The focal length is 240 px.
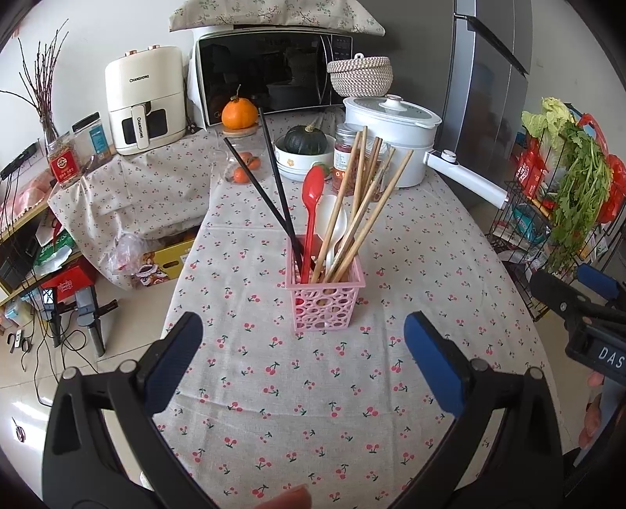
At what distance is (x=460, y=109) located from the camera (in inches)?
19.55

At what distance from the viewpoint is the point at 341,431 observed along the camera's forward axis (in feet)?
0.65

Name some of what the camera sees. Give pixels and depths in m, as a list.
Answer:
- microwave [270, 70]: 0.505 m
- air fryer [144, 98]: 0.424 m
- red spoon [311, 203]: 0.249 m
- white spoon [339, 224]: 0.257 m
- cherry-print tablecloth [313, 391]: 0.234 m
- green squash [304, 149]: 0.499 m

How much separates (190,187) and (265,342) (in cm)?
53.5

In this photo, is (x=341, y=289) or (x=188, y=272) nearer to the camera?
(x=341, y=289)

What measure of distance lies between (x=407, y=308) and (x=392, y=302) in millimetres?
25

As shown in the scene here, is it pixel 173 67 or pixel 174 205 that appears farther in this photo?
pixel 174 205

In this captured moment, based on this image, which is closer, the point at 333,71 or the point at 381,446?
the point at 381,446

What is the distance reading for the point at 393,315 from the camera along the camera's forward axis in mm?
303

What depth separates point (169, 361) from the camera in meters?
0.07

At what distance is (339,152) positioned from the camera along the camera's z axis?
442 millimetres

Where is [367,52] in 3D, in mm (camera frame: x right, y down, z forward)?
(246, -736, 670)

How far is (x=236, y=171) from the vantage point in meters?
0.52

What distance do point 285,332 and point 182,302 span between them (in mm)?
161

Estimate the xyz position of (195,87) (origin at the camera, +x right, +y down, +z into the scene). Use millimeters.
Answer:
(-277, -411, 475)

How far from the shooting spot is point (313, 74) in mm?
566

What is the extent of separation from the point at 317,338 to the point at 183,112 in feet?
2.17

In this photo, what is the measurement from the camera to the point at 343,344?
0.28m
